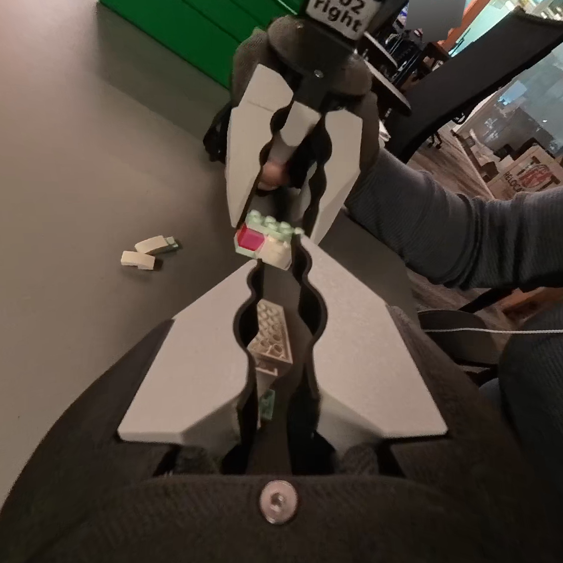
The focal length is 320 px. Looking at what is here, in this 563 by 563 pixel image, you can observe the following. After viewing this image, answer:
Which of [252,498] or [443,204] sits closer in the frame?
[252,498]

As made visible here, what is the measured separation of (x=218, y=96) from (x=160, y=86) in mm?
70

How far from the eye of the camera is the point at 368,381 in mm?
75

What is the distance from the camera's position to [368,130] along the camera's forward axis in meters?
0.199

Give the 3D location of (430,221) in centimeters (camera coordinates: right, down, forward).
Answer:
(16.0, -6.5, 34.5)

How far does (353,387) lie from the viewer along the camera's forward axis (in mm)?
73

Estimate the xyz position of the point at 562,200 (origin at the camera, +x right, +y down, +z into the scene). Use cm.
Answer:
(27.8, -8.0, 31.9)

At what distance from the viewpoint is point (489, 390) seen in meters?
0.353

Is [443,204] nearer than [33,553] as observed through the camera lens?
No

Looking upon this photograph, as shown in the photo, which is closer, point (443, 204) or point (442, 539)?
point (442, 539)

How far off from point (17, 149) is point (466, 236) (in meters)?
0.398

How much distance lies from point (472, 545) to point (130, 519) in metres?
0.050

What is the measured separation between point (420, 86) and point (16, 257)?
1328 mm

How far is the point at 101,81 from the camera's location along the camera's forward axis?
26.0 cm

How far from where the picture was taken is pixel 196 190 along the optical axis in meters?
0.246

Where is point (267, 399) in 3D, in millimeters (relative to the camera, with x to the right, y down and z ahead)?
(-7, 64, 175)

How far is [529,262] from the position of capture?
0.339m

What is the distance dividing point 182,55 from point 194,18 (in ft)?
0.130

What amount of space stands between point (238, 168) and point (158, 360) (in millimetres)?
108

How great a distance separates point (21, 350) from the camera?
0.434ft

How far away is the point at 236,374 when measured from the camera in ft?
0.248
